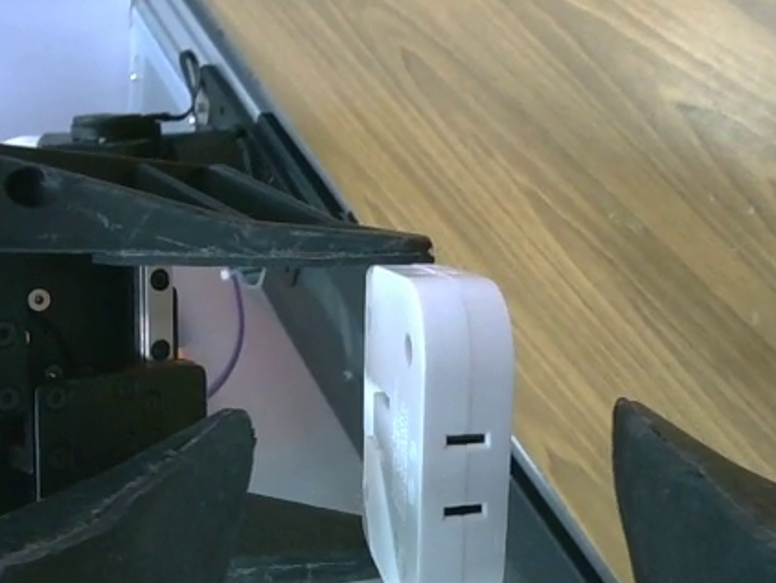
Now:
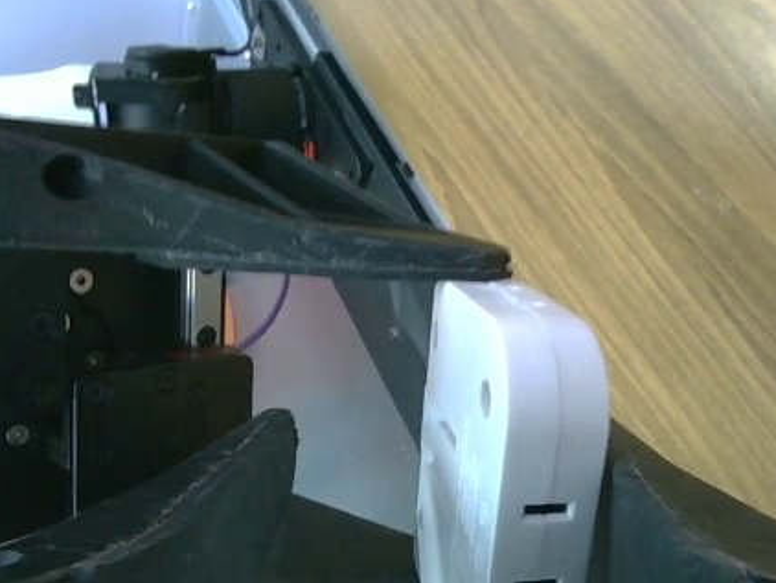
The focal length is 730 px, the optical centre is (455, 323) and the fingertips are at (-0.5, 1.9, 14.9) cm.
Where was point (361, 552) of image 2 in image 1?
[314, 531]
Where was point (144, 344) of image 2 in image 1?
[101, 361]
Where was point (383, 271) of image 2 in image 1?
[317, 259]
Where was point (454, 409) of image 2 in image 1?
[386, 374]
